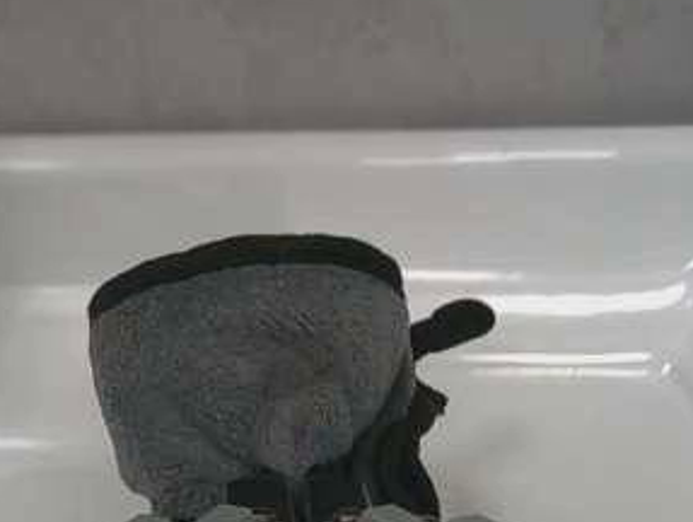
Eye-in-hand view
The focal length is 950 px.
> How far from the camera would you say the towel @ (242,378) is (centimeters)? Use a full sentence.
The camera sees the towel @ (242,378) at a depth of 20.8 centimeters.
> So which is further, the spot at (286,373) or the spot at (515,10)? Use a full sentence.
Out of the spot at (286,373) and the spot at (515,10), the one further from the camera is the spot at (515,10).
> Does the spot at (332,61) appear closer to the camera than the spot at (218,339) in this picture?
Nope
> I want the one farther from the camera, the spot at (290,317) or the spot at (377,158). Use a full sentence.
Of the spot at (290,317) and the spot at (377,158), the one sitting further away is the spot at (377,158).
